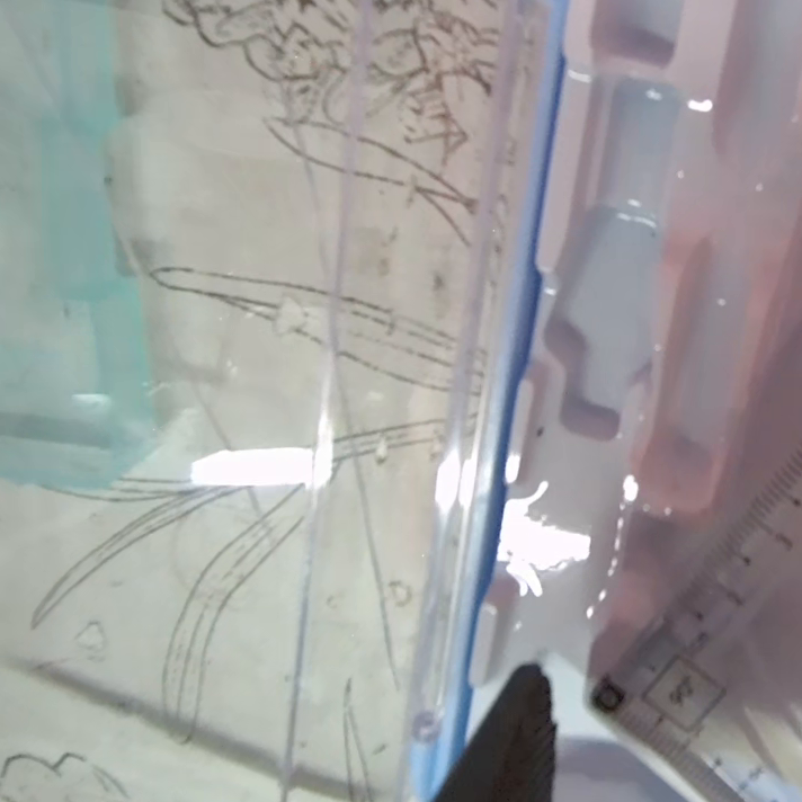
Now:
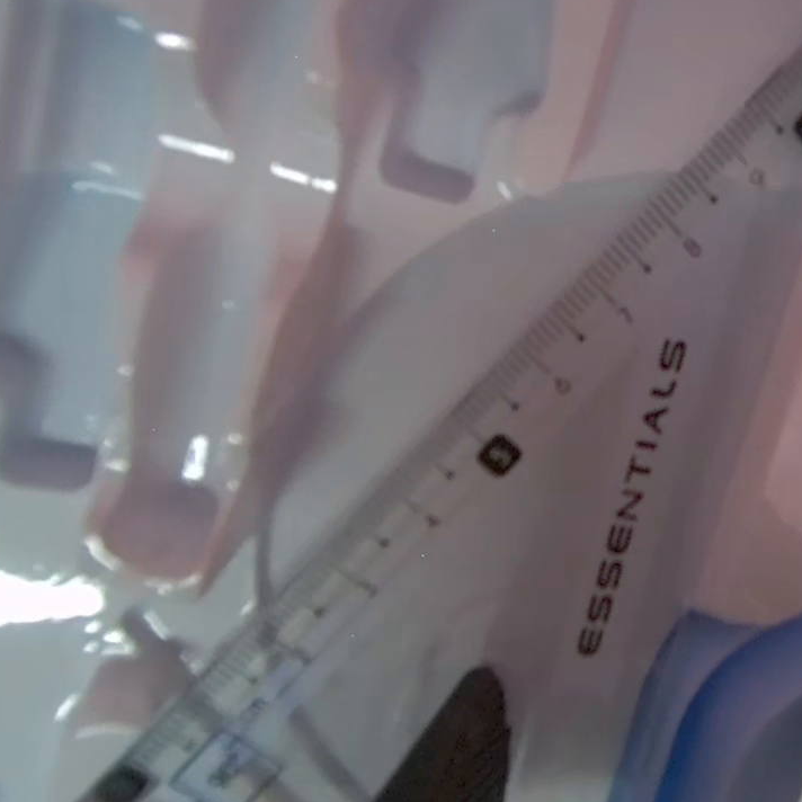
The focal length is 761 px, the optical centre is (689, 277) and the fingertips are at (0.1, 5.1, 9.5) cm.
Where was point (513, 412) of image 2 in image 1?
out of view
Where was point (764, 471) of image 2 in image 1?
out of view
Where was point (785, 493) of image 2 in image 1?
out of view
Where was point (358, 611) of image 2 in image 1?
[778, 561]
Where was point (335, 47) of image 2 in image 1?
out of view
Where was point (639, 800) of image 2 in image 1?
out of view
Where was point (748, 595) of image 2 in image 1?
out of view
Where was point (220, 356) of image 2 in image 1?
[714, 341]
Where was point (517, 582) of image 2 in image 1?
out of view
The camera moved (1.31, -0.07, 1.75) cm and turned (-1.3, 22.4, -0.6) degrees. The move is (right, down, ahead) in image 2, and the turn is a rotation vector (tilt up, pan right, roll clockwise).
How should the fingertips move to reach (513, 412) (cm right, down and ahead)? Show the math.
Match in image 1: out of view, so can't triangulate
Estimated depth ≈ 9.8 cm
Right of the camera = (x - centre x) × depth / focal length = (513 - 689) × 9.8 / 761 = -2.3 cm
Down from the camera = (y - centre y) × depth / focal length = (412 - 277) × 9.8 / 761 = 1.7 cm
Offset = (right, down, depth) - fingertips = (-2.3, 1.7, 9.8) - (0.1, 5.1, 9.5) = (-2.4, -3.4, 0.3) cm
Between the fingers? no
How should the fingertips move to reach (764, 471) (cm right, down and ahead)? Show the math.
Match in image 1: out of view, so can't triangulate
Estimated depth ≈ 9.2 cm
Right of the camera = (x - centre x) × depth / focal length = (764 - 689) × 9.2 / 761 = 0.9 cm
Down from the camera = (y - centre y) × depth / focal length = (471 - 277) × 9.2 / 761 = 2.3 cm
Offset = (right, down, depth) - fingertips = (0.9, 2.3, 9.2) - (0.1, 5.1, 9.5) = (0.8, -2.8, -0.3) cm
Between the fingers? no
